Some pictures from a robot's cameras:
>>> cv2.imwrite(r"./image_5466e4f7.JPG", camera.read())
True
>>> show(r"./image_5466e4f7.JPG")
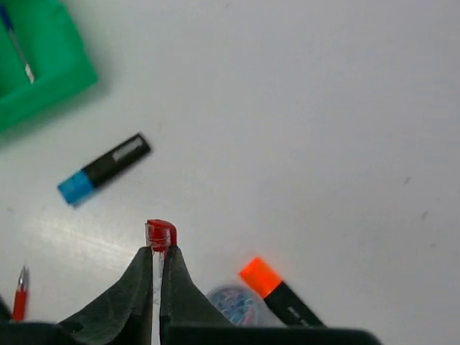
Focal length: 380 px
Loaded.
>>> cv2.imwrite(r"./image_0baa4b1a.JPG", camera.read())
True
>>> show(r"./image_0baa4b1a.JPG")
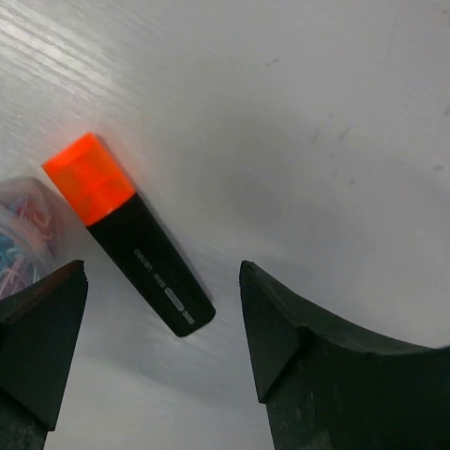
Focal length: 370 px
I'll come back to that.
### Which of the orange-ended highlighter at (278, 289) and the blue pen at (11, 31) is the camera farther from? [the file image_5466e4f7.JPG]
the blue pen

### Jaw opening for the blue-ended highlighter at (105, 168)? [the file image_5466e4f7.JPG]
roughly 3 centimetres

